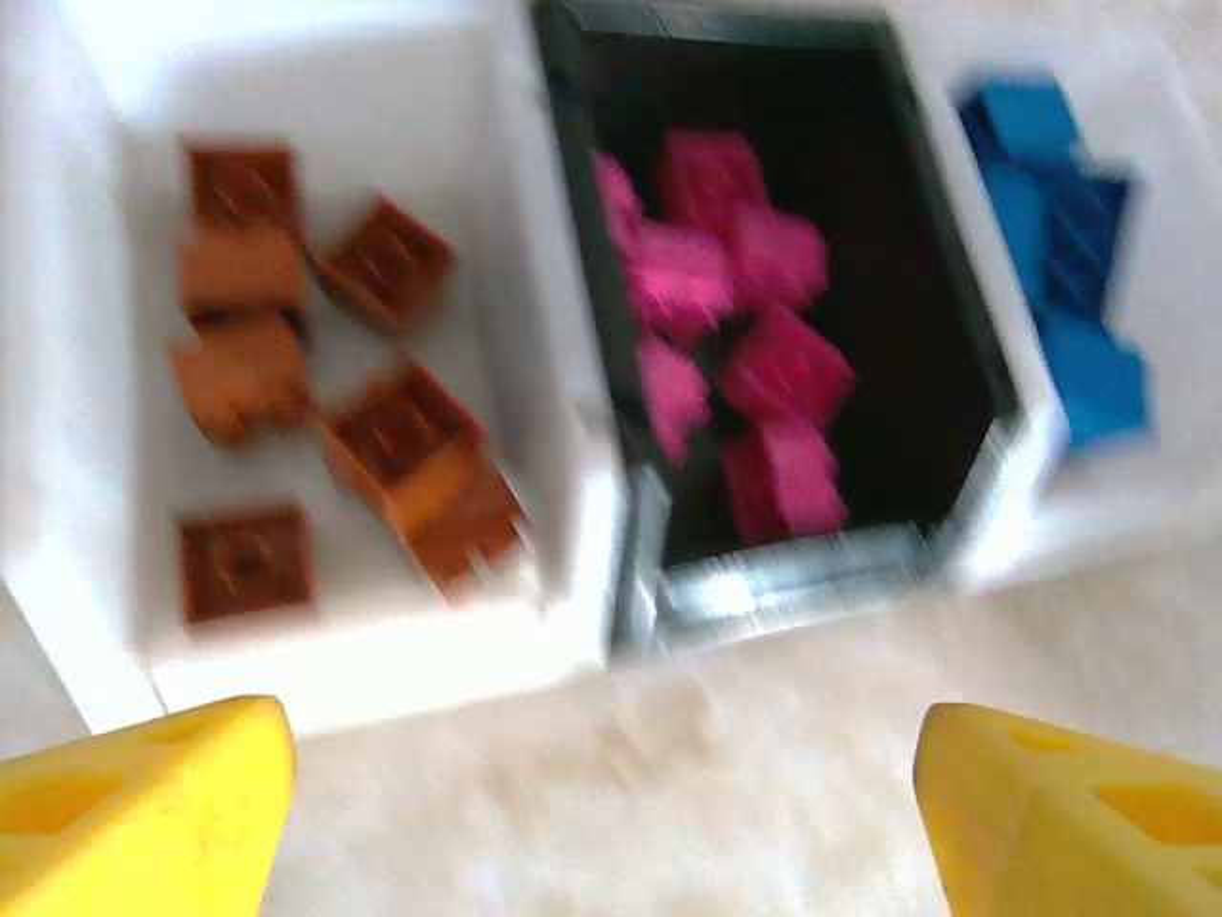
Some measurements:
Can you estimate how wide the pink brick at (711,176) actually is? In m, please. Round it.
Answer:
0.04 m
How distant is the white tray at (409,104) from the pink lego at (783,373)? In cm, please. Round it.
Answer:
14 cm
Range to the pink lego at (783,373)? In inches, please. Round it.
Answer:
10 in
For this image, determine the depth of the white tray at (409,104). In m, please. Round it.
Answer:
0.22 m
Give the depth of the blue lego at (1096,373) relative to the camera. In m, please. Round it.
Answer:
0.24 m
